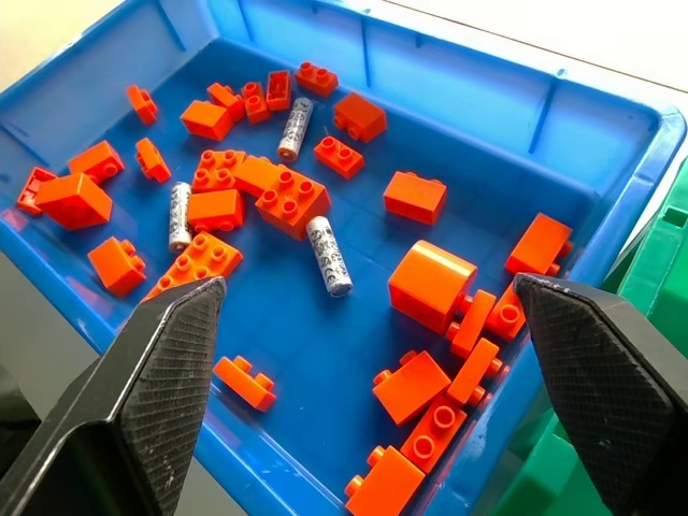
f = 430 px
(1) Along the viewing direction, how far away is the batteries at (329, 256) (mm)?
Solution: approx. 220 millimetres
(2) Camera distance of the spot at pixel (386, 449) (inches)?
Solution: approx. 6.4 inches
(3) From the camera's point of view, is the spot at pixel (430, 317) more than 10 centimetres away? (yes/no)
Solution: yes
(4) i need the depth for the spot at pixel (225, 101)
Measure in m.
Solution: approx. 0.288 metres
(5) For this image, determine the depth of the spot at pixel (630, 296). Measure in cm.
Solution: approx. 13.8 centimetres
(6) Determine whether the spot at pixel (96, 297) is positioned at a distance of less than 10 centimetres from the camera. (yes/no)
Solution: no
